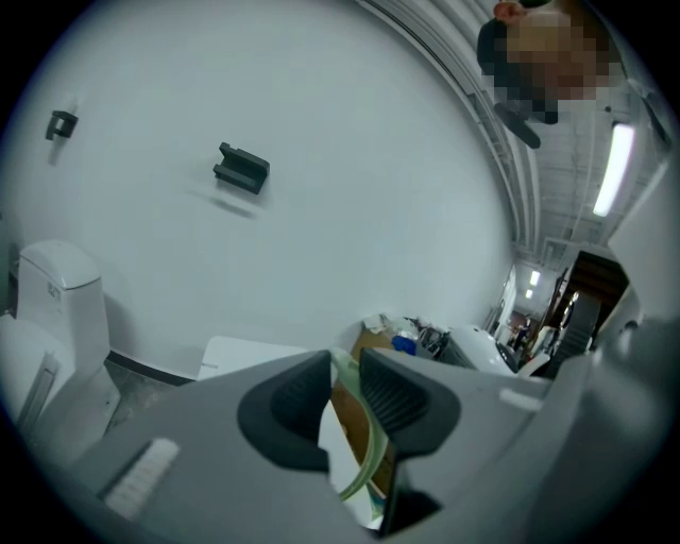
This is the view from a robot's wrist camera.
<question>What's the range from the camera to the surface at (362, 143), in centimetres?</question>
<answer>59.5 centimetres.</answer>
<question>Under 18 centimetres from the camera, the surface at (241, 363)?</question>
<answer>nope</answer>
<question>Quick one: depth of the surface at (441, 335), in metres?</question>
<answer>0.660 metres.</answer>
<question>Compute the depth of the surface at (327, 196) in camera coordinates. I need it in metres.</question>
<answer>0.610 metres.</answer>
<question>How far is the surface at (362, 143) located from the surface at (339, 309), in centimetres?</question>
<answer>~79.3 centimetres</answer>
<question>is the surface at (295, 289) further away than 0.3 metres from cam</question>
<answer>yep</answer>
